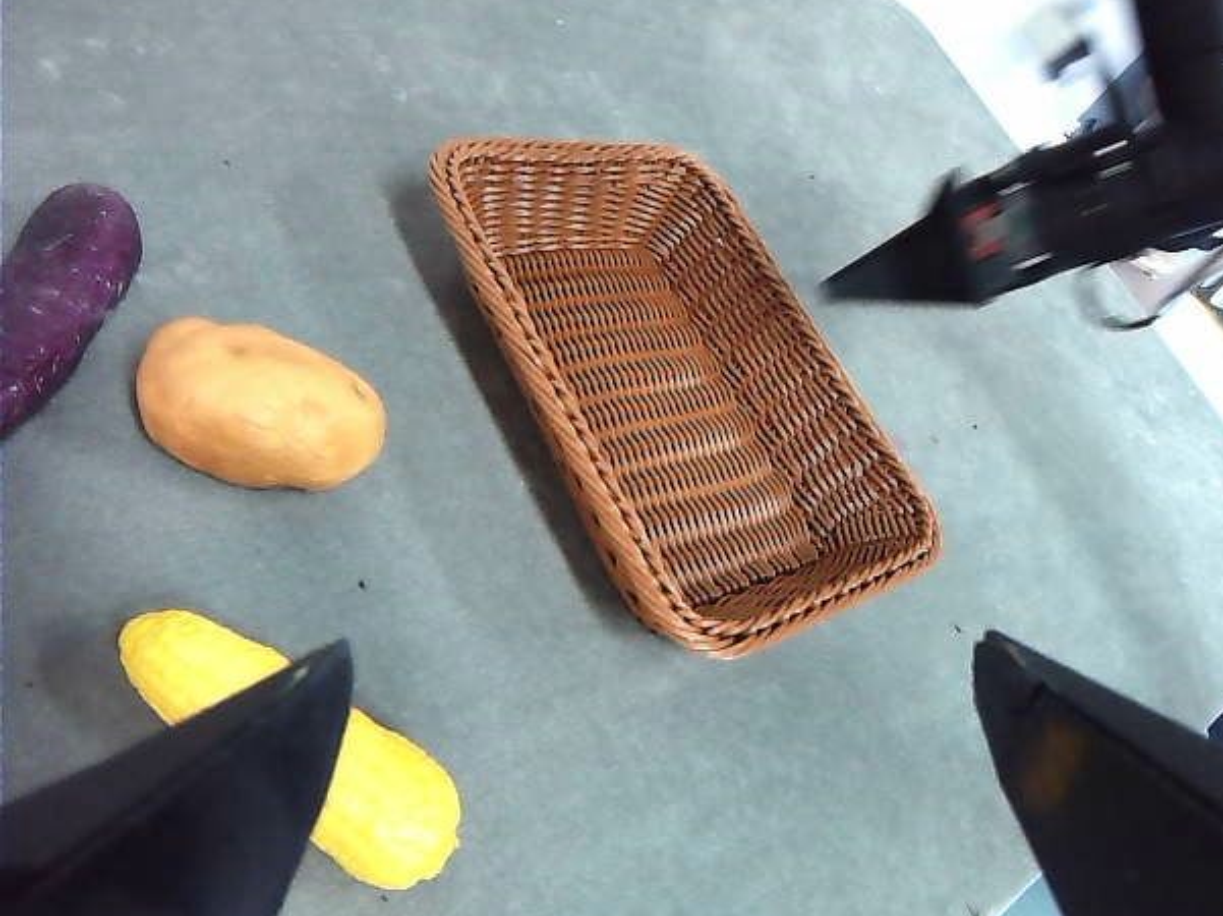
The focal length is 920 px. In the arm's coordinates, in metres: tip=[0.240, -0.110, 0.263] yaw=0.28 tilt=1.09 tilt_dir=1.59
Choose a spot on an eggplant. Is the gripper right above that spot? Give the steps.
Eggplant: at (62, 285)
Spot straight below the gripper: below the picture
Gap right in the picture ~ -0.161 m
Gap up in the picture ~ 0.222 m
Picture right, in the arm's axes = (cos(yaw), sin(yaw)) = (cos(0.28), sin(0.28)) = (0.961, 0.276)
Picture up, in the arm's axes = (-sin(yaw), cos(yaw)) = (-0.276, 0.961)
Move = gap right * picture right + gap up * picture up = -0.161 * (0.961, 0.276) + 0.222 * (-0.276, 0.961) = (-0.216, 0.169) m
Target = tip + move = (0.240, -0.110) + (-0.216, 0.169) = (0.024, 0.059) m
Length of the move = sqrt((-0.216)**2 + 0.169**2) = 0.274 m
Lined up (within 0.02 m)? 0.274 >= 0.02, so no
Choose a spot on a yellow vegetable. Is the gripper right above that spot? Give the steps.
Yellow vegetable: at (387, 805)
Spot straight below the gripper: below the picture
Gap right in the picture ~ 0.000 m
Gap up in the picture ~ 0.046 m
Picture right, in the arm's axes = (cos(yaw), sin(yaw)) = (cos(0.28), sin(0.28)) = (0.961, 0.276)
Picture up, in the arm's axes = (-sin(yaw), cos(yaw)) = (-0.276, 0.961)
Move = gap right * picture right + gap up * picture up = 0.000 * (0.961, 0.276) + 0.046 * (-0.276, 0.961) = (-0.013, 0.044) m
Target = tip + move = (0.240, -0.110) + (-0.013, 0.044) = (0.227, -0.066) m
Length of the move = sqrt((-0.013)**2 + 0.044**2) = 0.046 m
Lined up (within 0.02 m)? 0.046 >= 0.02, so no
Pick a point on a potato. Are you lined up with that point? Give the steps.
Potato: at (257, 404)
Spot straight below the gripper: below the picture
Gap right in the picture ~ -0.079 m
Gap up in the picture ~ 0.180 m
Picture right, in the arm's axes = (cos(yaw), sin(yaw)) = (cos(0.28), sin(0.28)) = (0.961, 0.276)
Picture up, in the arm's axes = (-sin(yaw), cos(yaw)) = (-0.276, 0.961)
Move = gap right * picture right + gap up * picture up = -0.079 * (0.961, 0.276) + 0.180 * (-0.276, 0.961) = (-0.126, 0.151) m
Target = tip + move = (0.240, -0.110) + (-0.126, 0.151) = (0.114, 0.041) m
Length of the move = sqrt((-0.126)**2 + 0.151**2) = 0.197 m
Lined up (within 0.02 m)? 0.197 >= 0.02, so no
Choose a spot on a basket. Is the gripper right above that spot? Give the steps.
Basket: at (672, 379)
Spot straight below the gripper: below the picture
Gap right in the picture ~ 0.117 m
Gap up in the picture ~ 0.315 m
Picture right, in the arm's axes = (cos(yaw), sin(yaw)) = (cos(0.28), sin(0.28)) = (0.961, 0.276)
Picture up, in the arm's axes = (-sin(yaw), cos(yaw)) = (-0.276, 0.961)
Move = gap right * picture right + gap up * picture up = 0.117 * (0.961, 0.276) + 0.315 * (-0.276, 0.961) = (0.025, 0.335) m
Target = tip + move = (0.240, -0.110) + (0.025, 0.335) = (0.265, 0.225) m
Length of the move = sqrt(0.025**2 + 0.335**2) = 0.336 m
Lined up (within 0.02 m)? 0.336 >= 0.02, so no
